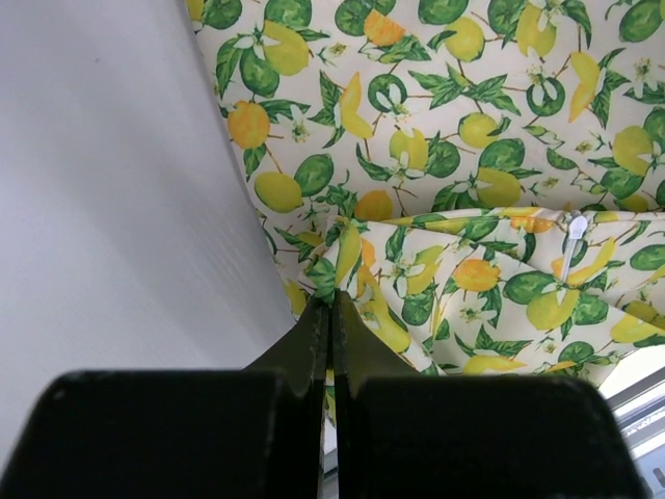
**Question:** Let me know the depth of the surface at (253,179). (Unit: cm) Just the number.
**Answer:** 21.5

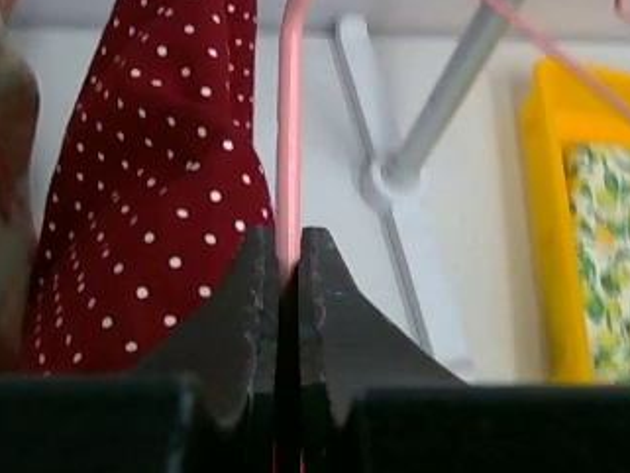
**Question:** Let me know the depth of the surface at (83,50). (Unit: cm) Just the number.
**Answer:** 68.8

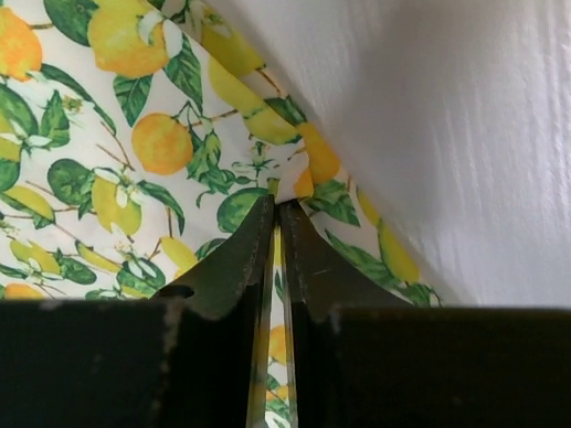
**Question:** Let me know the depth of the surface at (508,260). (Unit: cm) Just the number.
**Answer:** 14.6

